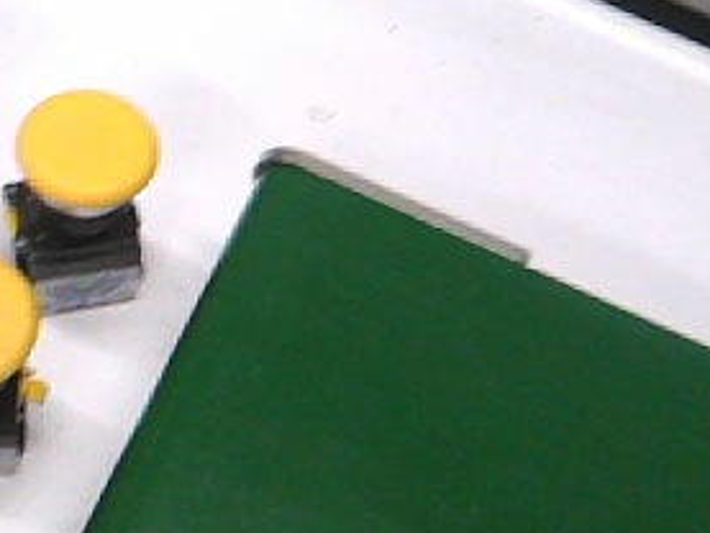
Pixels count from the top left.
**Question:** From the point at x=434, y=44, how far is the point at x=426, y=393? In inches, please. Leave out the unit.
**Answer:** 8

**Question:** For this image, determine the depth of the point at x=229, y=503. In inches, please. Leave out the unit.
**Answer:** 12

**Question:** From where this photo was taken, how far away is the point at x=470, y=172? In inches, please. Leave out the unit.
**Answer:** 18

**Question:** The point at x=434, y=44 is it farther from camera than the point at x=583, y=321?
**Answer:** yes

**Question:** I'm wondering how far the point at x=298, y=375 is from the point at x=583, y=321. In inches, please. Leave out the unit.
**Answer:** 3

**Question:** How far into the scene is the point at x=298, y=375, counting from the camera? In inches, please. Leave out the unit.
**Answer:** 13

**Question:** I'd like the distance from the camera to the point at x=426, y=393. In inches, please. Leave out the unit.
**Answer:** 13

**Question:** Give an estimate of the distance between the point at x=470, y=172 and the point at x=229, y=503. In inches, please. Leave out the unit.
**Answer:** 7

